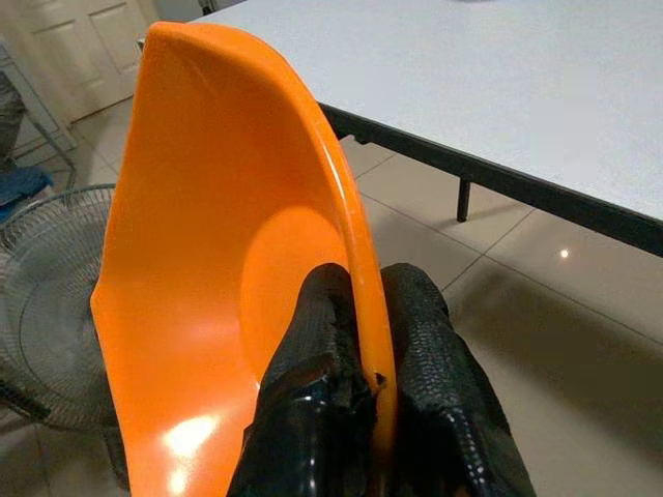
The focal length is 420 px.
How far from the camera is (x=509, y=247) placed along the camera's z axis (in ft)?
3.504

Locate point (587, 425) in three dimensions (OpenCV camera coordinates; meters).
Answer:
(0.486, 0.343, 0.794)

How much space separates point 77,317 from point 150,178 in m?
0.634

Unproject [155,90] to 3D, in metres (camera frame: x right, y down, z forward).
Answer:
(-0.055, -0.048, 0.130)

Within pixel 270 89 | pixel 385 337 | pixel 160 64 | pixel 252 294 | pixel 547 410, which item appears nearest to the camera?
pixel 385 337

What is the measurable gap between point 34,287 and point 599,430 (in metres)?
1.024

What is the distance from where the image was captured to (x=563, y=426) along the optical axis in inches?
31.41

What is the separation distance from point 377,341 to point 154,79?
0.356 ft

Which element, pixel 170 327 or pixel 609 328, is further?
pixel 609 328

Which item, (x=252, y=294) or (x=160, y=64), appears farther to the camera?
(x=252, y=294)

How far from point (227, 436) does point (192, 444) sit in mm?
16

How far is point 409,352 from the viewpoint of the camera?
6.5 cm

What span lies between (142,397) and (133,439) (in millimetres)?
17

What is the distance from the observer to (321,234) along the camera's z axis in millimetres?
127

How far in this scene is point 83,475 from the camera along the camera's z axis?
877 mm

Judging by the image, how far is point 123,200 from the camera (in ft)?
0.566

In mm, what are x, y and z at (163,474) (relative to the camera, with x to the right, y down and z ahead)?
(-69, 95, 173)

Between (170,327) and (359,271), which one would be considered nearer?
(359,271)

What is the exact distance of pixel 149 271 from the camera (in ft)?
0.629

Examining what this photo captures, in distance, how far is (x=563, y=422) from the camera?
0.800m

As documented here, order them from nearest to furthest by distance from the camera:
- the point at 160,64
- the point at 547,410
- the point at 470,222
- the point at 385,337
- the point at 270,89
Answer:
the point at 385,337, the point at 270,89, the point at 160,64, the point at 547,410, the point at 470,222

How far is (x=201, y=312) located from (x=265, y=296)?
1.76 inches

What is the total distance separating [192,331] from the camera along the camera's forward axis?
0.625 ft
